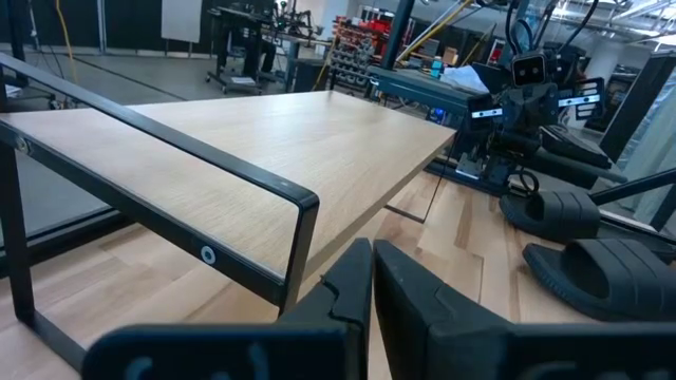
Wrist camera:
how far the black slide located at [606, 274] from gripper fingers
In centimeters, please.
43.3
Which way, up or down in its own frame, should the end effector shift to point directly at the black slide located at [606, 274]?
down
